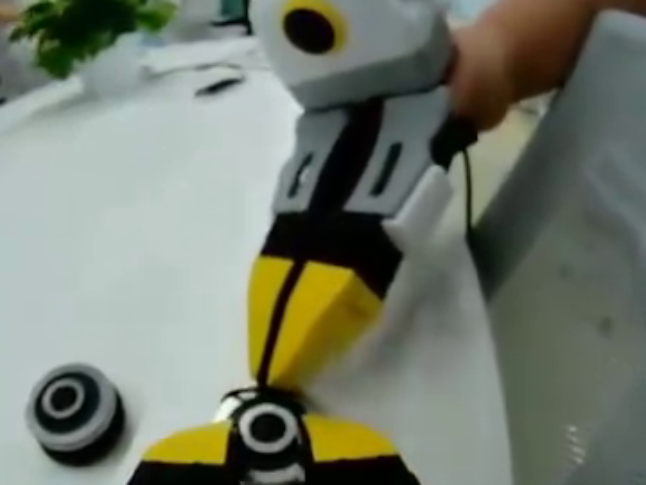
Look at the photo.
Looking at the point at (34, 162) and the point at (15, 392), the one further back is the point at (34, 162).
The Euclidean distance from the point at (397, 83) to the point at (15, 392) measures 9.0 inches.
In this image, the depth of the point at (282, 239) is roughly 6.1 inches.
